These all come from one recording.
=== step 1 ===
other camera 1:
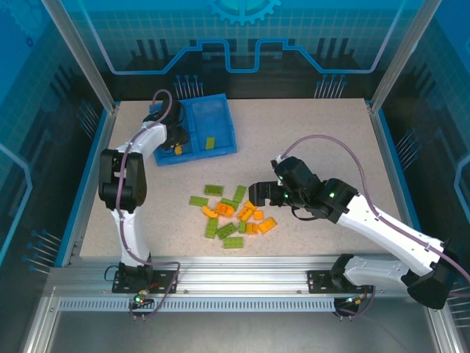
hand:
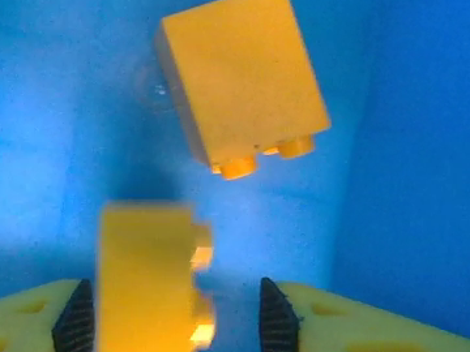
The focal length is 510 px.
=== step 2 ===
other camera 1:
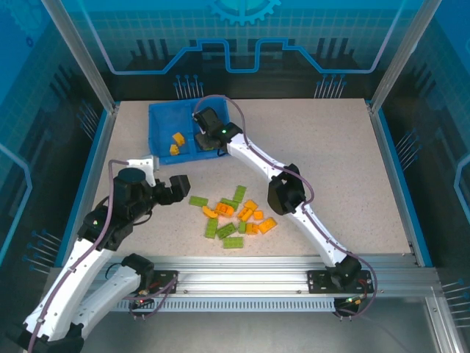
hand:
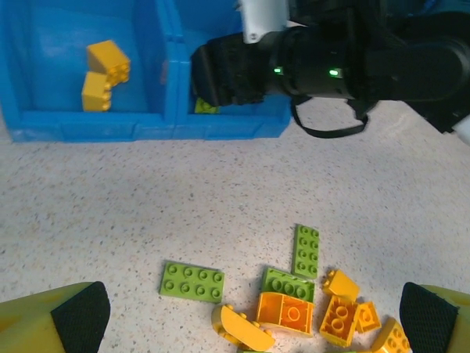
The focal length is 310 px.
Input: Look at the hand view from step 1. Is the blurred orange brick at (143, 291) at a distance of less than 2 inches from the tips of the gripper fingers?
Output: Yes
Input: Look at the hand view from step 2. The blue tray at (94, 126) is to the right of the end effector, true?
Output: No
